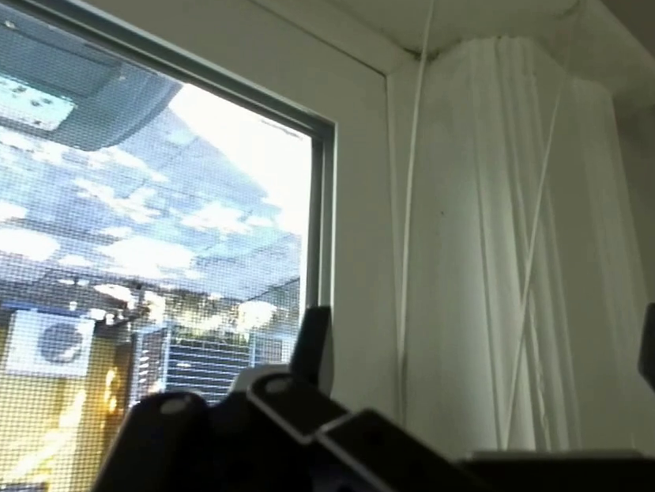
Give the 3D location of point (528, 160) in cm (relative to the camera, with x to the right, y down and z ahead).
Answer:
(9.5, -4.0, 26.8)

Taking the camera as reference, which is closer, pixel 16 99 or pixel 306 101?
pixel 16 99

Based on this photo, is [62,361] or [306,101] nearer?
[62,361]

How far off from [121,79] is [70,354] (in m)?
0.107

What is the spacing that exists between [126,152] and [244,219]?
0.056 m

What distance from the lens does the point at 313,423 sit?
99 mm

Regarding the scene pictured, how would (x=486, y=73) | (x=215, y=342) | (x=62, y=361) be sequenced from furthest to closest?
(x=486, y=73), (x=215, y=342), (x=62, y=361)

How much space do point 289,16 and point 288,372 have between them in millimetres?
192

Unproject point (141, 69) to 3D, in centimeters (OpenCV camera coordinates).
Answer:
(-7.4, -7.0, 23.9)

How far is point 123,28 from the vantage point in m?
0.221

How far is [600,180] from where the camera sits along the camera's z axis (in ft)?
0.980

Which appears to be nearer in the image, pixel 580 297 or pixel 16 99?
pixel 16 99

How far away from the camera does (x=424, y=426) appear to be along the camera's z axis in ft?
0.779

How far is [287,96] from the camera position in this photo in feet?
0.835

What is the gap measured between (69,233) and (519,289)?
0.181 meters

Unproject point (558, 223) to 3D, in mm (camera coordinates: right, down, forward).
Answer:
(108, -11, 264)

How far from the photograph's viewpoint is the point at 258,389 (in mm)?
115

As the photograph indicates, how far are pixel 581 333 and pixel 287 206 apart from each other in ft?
0.482

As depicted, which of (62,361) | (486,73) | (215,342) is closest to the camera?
(62,361)

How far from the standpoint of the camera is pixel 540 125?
27.6cm

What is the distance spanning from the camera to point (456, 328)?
0.250m

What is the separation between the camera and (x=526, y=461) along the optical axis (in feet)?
0.306

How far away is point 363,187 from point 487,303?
77 millimetres
